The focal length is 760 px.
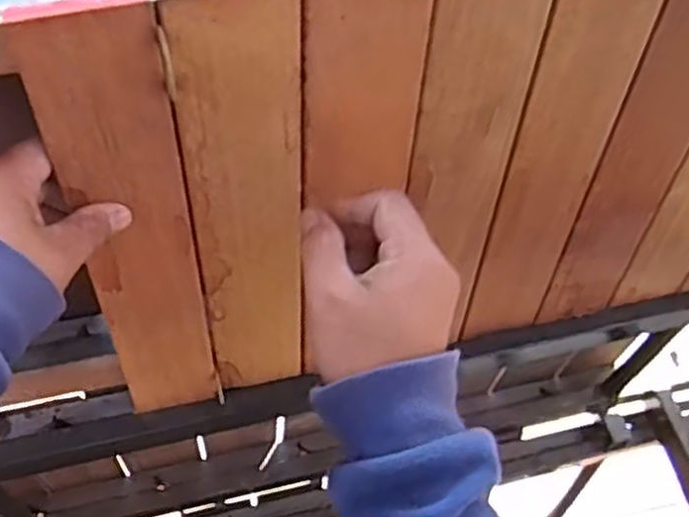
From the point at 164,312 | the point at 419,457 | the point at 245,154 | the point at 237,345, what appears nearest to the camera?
the point at 419,457

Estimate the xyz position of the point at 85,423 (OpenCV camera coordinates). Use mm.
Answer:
(-201, 128, 568)

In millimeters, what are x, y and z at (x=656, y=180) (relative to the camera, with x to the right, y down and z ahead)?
(216, -52, 558)

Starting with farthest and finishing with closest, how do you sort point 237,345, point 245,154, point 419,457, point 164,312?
1. point 237,345
2. point 164,312
3. point 245,154
4. point 419,457

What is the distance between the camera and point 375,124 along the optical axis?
0.438m

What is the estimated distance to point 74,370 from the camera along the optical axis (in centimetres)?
54.6

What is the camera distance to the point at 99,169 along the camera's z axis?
0.401 metres

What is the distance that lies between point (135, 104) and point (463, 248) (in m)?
0.260

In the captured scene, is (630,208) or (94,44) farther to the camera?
(630,208)

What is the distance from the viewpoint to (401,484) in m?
0.349

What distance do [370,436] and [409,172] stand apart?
0.178 metres

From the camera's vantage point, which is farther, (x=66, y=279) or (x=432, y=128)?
(x=432, y=128)

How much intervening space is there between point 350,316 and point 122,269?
0.162 m

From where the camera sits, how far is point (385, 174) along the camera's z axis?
0.467 meters

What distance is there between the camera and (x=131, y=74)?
0.368 metres

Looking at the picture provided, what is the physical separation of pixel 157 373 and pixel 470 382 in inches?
15.51

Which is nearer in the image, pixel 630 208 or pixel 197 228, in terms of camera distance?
pixel 197 228

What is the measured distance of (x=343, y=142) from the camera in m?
0.441

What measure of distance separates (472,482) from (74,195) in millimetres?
254

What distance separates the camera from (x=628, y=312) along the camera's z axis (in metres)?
0.687

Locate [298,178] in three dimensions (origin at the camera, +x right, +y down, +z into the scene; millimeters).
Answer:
(-28, -45, 449)

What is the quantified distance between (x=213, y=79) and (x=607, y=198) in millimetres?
304

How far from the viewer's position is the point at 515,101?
1.510ft
